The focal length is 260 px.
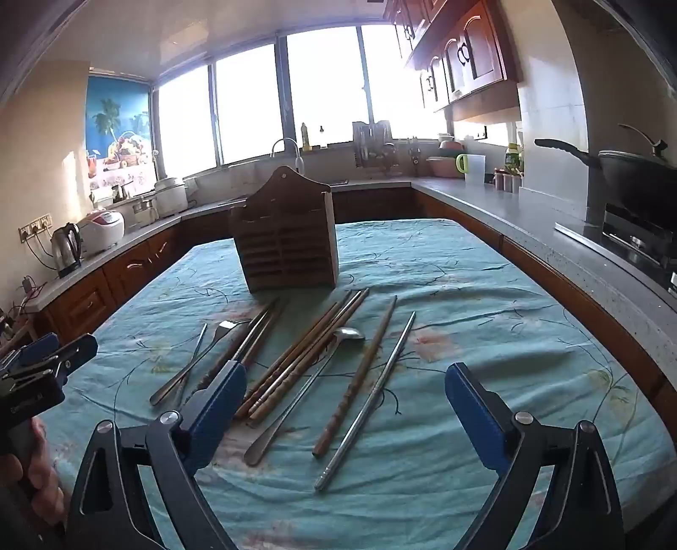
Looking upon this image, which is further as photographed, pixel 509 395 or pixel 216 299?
pixel 216 299

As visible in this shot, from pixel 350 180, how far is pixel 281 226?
4.373ft

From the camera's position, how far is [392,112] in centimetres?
150.0

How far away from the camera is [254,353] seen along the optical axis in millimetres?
266

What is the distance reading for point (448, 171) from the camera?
1.49m

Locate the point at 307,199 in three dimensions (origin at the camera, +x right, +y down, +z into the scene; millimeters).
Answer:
(-52, -129, 355)

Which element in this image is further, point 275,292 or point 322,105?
point 322,105

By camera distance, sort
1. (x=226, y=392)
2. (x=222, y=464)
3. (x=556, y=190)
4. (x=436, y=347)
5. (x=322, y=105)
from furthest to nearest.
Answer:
(x=322, y=105) → (x=556, y=190) → (x=436, y=347) → (x=222, y=464) → (x=226, y=392)

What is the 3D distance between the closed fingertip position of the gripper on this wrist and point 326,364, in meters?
0.13

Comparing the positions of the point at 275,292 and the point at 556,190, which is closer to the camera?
the point at 275,292

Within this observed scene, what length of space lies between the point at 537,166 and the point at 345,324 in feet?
2.86

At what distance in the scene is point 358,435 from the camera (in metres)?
0.17

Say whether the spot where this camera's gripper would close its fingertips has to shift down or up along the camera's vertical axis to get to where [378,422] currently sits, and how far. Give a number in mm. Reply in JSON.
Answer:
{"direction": "down", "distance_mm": 67}

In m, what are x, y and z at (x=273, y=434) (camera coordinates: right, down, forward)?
(-0.055, 0.112, 0.176)

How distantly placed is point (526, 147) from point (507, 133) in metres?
0.41

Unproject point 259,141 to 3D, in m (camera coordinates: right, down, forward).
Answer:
(-0.604, -1.074, 1.586)

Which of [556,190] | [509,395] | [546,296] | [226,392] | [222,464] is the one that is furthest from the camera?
[556,190]

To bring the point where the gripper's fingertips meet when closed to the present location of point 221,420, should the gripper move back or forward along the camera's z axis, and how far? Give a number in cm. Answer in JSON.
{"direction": "back", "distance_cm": 5.2}

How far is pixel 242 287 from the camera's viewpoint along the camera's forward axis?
1.391ft

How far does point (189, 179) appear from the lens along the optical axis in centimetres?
164.0

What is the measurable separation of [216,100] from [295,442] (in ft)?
7.21

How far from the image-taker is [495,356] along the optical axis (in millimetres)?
234

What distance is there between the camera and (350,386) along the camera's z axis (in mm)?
222

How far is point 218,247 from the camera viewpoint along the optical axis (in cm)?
68.8

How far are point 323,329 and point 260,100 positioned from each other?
1912mm

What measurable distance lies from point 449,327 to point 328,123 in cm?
175.2

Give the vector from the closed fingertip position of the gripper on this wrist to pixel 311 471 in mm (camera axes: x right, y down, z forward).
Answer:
(-23, 88, 17)
